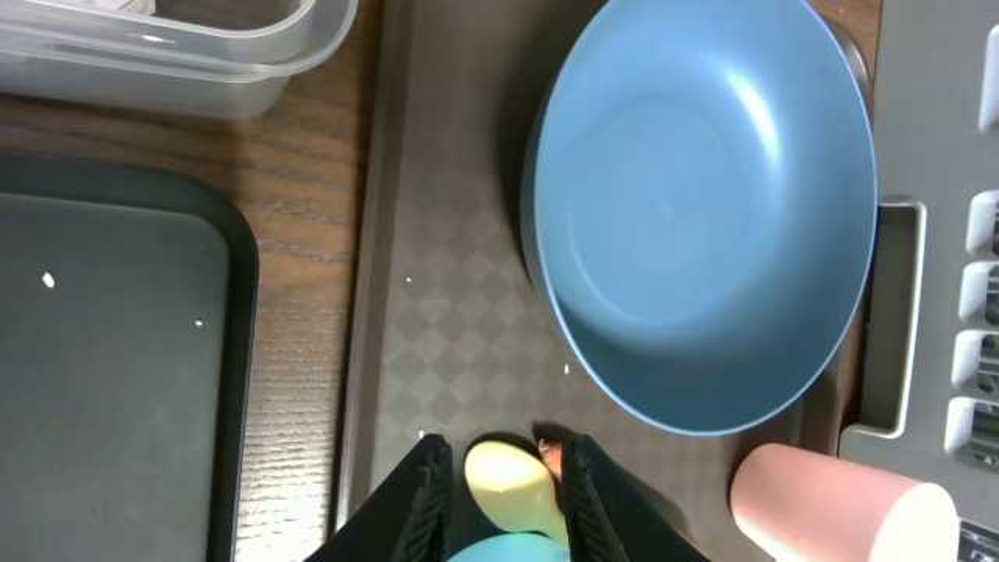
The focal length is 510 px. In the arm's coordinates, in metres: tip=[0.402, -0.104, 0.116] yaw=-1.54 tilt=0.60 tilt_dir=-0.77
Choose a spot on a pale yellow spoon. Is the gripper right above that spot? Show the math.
Pale yellow spoon: pixel (508, 476)
Where the gripper would land: (367, 350)
Error right in the image ≈ 0.060 m
Error up in the image ≈ -0.060 m
Image right, in the arm's axes = (cos(yaw), sin(yaw)) = (cos(-1.54), sin(-1.54)) = (0.031, -1.000)
Image up, in the arm's axes = (-sin(yaw), cos(yaw)) = (1.000, 0.031)
Move = error right × image right + error up × image up = 0.060 × (0.031, -1.000) + (-0.060) × (1.000, 0.031) = (-0.058, -0.062) m
New position = tip + move = (0.402, -0.104) + (-0.058, -0.062) = (0.344, -0.166) m
Length of the move = √((-0.058)² + (-0.062)²) = 0.085 m
Lined up (within 0.02 m)? 0.085 ≥ 0.02, so no
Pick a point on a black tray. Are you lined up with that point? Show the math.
Black tray: pixel (127, 341)
Where the gripper would land: (367, 350)
Error right in the image ≈ -0.080 m
Error up in the image ≈ 0.008 m
Image right, in the arm's axes = (cos(yaw), sin(yaw)) = (cos(-1.54), sin(-1.54)) = (0.031, -1.000)
Image up, in the arm's axes = (-sin(yaw), cos(yaw)) = (1.000, 0.031)
Move = error right × image right + error up × image up = -0.080 × (0.031, -1.000) + 0.008 × (1.000, 0.031) = (0.006, 0.080) m
New position = tip + move = (0.402, -0.104) + (0.006, 0.080) = (0.408, -0.024) m
Length of the move = √(0.006² + 0.080²) = 0.080 m
Lined up (within 0.02 m)? 0.080 ≥ 0.02, so no
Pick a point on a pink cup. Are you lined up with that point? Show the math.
Pink cup: pixel (828, 509)
Where the gripper would land: (367, 350)
Error right in the image ≈ 0.206 m
Error up in the image ≈ -0.082 m
Image right, in the arm's axes = (cos(yaw), sin(yaw)) = (cos(-1.54), sin(-1.54)) = (0.031, -1.000)
Image up, in the arm's axes = (-sin(yaw), cos(yaw)) = (1.000, 0.031)
Move = error right × image right + error up × image up = 0.206 × (0.031, -1.000) + (-0.082) × (1.000, 0.031) = (-0.076, -0.209) m
New position = tip + move = (0.402, -0.104) + (-0.076, -0.209) = (0.326, -0.313) m
Length of the move = √((-0.076)² + (-0.209)²) = 0.222 m
Lined up (within 0.02 m)? 0.222 ≥ 0.02, so no
